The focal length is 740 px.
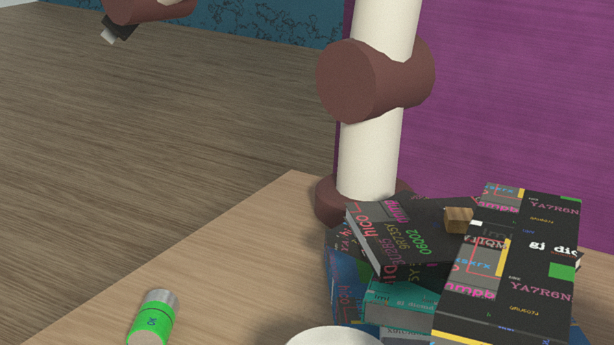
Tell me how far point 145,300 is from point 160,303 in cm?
1.8

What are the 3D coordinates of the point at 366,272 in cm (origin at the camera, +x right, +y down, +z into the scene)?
(5.7, 9.7, 71.5)

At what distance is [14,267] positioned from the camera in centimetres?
207.8

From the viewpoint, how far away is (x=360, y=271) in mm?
715

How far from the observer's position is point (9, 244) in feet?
7.202

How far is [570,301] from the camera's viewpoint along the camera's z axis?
35.4cm

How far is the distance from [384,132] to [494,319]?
496 millimetres

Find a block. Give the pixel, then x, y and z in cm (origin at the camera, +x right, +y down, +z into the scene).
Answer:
(457, 219), at (13.2, 4.1, 64.9)

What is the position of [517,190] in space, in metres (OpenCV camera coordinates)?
(0.134, 0.012, 0.470)

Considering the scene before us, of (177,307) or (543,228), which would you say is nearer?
(543,228)

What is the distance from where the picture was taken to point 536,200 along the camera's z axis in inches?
18.00

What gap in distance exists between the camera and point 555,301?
1.158 feet

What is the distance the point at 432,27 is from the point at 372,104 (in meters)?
0.289

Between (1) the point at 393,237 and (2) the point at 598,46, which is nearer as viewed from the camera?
(1) the point at 393,237

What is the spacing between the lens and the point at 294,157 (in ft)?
9.601

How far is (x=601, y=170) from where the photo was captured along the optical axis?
96.5cm

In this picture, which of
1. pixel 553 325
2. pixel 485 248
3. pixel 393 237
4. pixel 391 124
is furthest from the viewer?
pixel 391 124

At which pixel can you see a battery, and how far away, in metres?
(154, 319), 0.625 metres

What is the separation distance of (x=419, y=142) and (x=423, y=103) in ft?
0.193
